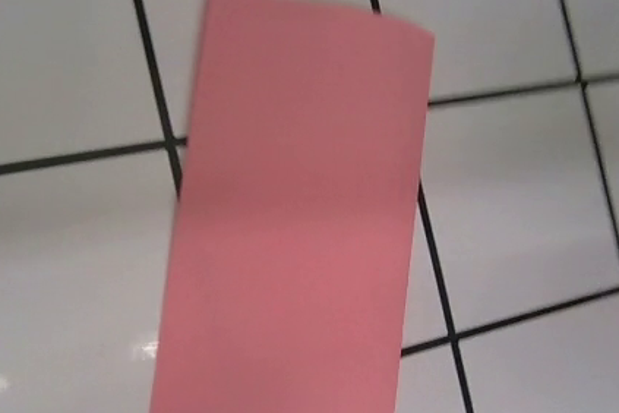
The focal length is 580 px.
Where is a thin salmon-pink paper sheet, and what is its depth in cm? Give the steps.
Location: (280, 340)
Edge pixels: (173, 237), (407, 268)
Apparent size = sqrt((407 - 173)**2 + (268 - 237)**2) = 236 px
Real size ~ 9.7 cm
Depth = focal length * real size / apparent size = 580 * 9.7 / 236 = 23.8 cm
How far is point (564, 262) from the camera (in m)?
0.264
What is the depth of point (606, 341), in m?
0.267
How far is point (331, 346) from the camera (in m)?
0.230
